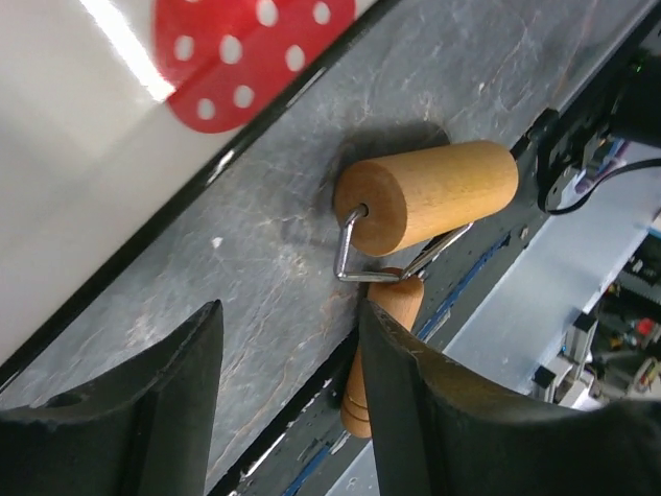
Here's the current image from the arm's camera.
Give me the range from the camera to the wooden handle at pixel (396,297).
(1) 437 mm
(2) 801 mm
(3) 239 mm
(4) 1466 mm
3
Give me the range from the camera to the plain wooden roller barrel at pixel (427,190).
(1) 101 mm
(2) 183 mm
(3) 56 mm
2
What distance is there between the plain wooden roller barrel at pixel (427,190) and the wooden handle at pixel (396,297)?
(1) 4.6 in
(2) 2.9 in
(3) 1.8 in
2
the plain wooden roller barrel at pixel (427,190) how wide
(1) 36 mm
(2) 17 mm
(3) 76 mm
1
